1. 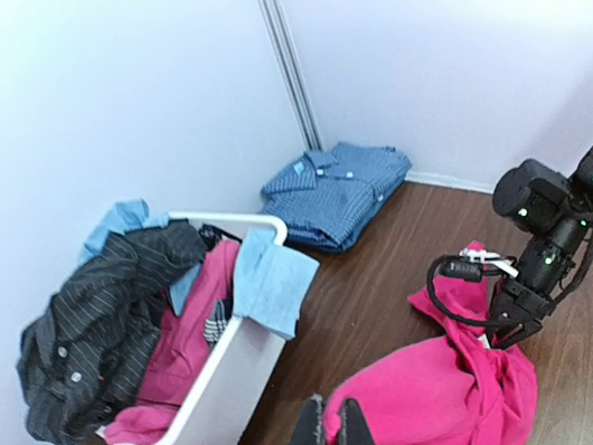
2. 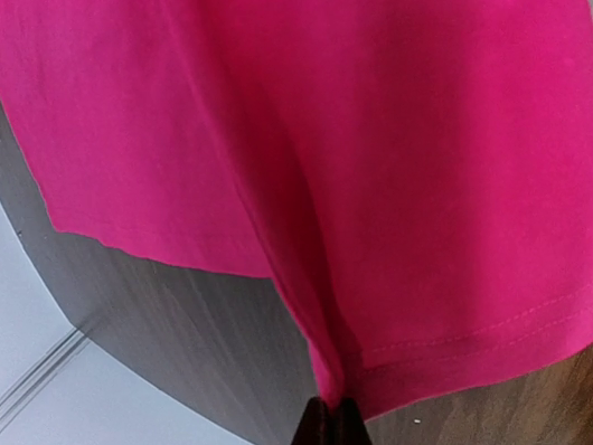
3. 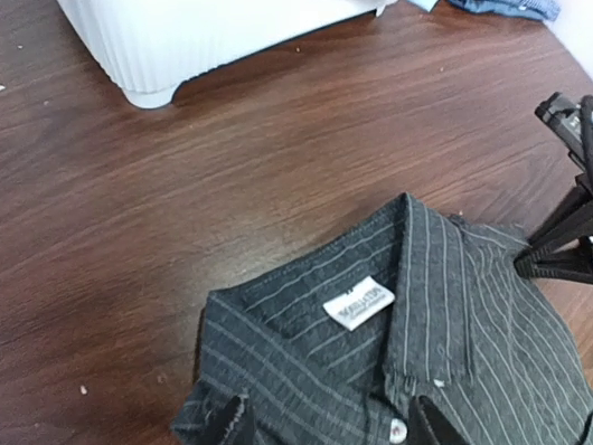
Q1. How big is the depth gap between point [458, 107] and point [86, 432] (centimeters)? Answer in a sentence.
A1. Relative to point [86, 432], point [458, 107] is further back by 15.6 cm.

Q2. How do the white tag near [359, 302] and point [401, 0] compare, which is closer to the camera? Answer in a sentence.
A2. Between point [401, 0] and the white tag near [359, 302], the nearer to the camera turns out to be the white tag near [359, 302].

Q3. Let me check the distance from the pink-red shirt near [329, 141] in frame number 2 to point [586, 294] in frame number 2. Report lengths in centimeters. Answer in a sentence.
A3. A string stretched from the pink-red shirt near [329, 141] in frame number 2 to point [586, 294] in frame number 2 would measure 8.9 cm.

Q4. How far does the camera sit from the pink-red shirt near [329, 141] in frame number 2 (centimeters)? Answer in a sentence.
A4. The pink-red shirt near [329, 141] in frame number 2 lies at roughly 10.2 cm from the camera.

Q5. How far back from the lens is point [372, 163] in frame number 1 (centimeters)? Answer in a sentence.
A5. From where the picture was taken, point [372, 163] in frame number 1 is about 76.0 cm away.

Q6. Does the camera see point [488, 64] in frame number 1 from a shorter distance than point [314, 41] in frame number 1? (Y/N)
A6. Y.

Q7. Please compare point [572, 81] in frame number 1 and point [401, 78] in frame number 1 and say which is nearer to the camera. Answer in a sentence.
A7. Depth-wise, of point [572, 81] in frame number 1 and point [401, 78] in frame number 1, the nearer is point [572, 81] in frame number 1.

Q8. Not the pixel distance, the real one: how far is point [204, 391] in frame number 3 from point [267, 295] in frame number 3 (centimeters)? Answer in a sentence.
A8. The actual distance between point [204, 391] in frame number 3 and point [267, 295] in frame number 3 is close to 6.0 cm.

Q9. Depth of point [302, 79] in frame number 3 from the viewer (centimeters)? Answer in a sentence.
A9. The z-distance from the camera to point [302, 79] in frame number 3 is 28.6 cm.

